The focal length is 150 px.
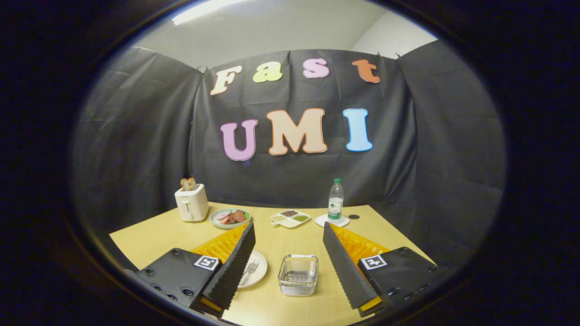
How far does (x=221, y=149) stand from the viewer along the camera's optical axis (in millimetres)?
1031

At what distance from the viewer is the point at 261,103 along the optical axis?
0.952 metres

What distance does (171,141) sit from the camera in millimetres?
982

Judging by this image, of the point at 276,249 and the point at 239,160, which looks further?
the point at 239,160

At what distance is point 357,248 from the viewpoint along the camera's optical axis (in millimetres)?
88

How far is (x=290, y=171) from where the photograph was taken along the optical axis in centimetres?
94.6

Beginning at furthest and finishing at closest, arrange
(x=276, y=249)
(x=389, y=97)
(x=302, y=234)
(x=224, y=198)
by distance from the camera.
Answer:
(x=224, y=198) > (x=389, y=97) > (x=302, y=234) > (x=276, y=249)

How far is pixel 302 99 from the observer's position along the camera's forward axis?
35.45 inches

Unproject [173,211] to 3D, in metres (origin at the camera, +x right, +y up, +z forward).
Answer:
(-0.778, -0.315, 0.692)

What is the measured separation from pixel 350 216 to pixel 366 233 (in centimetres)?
22.2

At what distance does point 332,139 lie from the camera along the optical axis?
88.5 centimetres

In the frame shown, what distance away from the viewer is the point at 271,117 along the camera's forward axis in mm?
944

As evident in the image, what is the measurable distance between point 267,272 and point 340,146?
0.836 meters

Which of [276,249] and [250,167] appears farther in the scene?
[250,167]

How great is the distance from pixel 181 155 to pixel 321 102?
4.122ft

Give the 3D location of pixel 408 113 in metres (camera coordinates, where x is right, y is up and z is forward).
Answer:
(0.812, 0.445, 0.733)

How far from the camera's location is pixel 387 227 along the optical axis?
51.1 cm

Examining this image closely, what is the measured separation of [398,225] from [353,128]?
0.854 m

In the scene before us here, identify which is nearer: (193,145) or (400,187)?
(400,187)

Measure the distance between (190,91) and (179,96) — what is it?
0.124 metres

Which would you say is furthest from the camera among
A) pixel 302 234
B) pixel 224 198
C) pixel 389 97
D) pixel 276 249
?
pixel 224 198

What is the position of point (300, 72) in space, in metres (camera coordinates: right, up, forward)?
(0.051, 0.835, 0.889)

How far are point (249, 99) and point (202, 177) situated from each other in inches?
32.11
